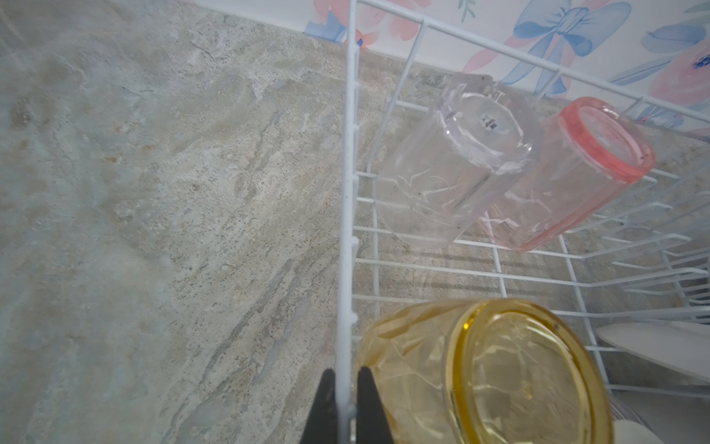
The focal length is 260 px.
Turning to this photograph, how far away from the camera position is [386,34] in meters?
0.356

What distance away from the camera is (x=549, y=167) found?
18.4 centimetres

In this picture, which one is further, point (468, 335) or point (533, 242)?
point (533, 242)

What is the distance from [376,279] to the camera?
0.214m

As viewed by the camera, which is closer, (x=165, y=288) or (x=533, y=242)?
(x=165, y=288)

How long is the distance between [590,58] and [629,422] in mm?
455

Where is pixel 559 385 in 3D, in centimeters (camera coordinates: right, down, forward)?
(7.5, 5.6, 9.7)

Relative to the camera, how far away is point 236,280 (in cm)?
18.6

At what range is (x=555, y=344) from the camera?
4.02 inches

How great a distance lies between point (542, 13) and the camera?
35.3 cm

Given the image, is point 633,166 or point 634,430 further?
point 633,166

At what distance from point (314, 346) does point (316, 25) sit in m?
0.352

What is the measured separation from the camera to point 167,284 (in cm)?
17.2

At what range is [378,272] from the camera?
0.718 ft

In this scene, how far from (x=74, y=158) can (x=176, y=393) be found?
0.178 metres

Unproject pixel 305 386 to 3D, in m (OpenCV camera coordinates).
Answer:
(-0.033, 0.104, 0.171)

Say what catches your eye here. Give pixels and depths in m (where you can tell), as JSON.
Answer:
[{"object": "dish rack", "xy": [346, 236]}, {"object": "yellow tumbler", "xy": [482, 378], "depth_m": 0.092}, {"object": "clear tumbler", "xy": [449, 167]}]

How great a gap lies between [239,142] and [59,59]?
161 millimetres
